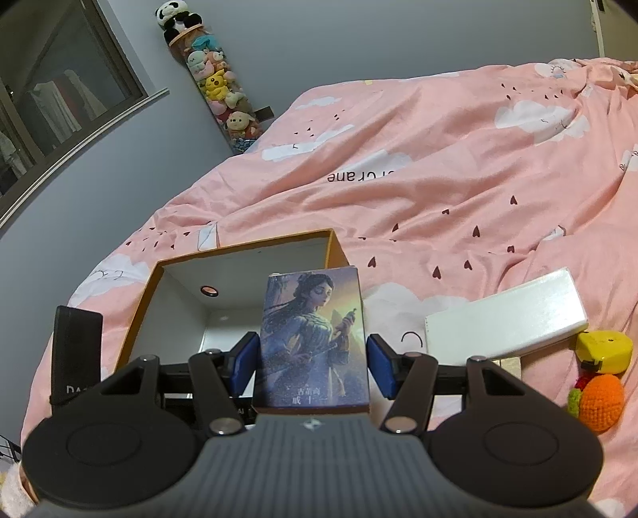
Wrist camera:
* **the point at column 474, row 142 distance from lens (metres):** 0.39
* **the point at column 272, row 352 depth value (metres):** 0.13
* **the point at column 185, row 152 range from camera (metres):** 1.68
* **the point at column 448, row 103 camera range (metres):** 0.45
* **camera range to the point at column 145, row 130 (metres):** 1.38
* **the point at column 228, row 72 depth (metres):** 1.63
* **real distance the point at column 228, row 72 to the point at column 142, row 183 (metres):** 0.95
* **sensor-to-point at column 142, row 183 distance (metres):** 1.40
